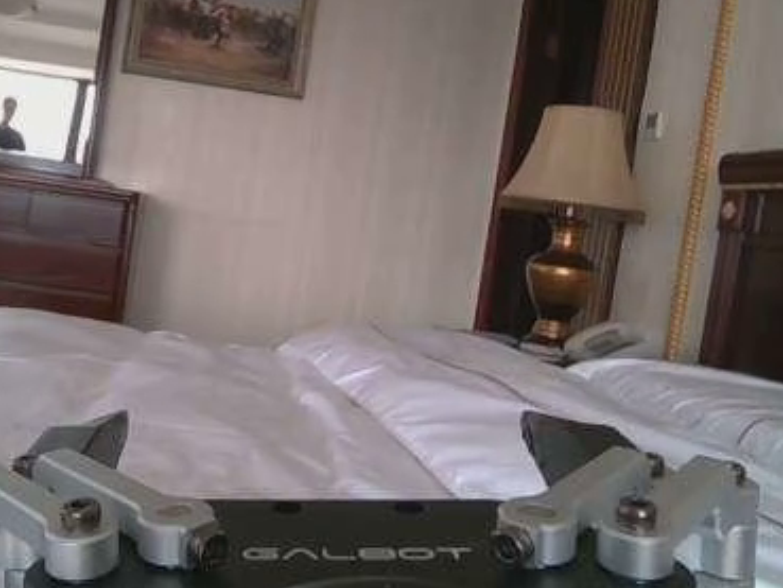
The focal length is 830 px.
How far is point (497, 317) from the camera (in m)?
3.71
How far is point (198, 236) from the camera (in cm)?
368.2
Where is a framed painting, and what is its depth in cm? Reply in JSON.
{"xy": [223, 18], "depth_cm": 363.4}
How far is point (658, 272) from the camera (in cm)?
239.9
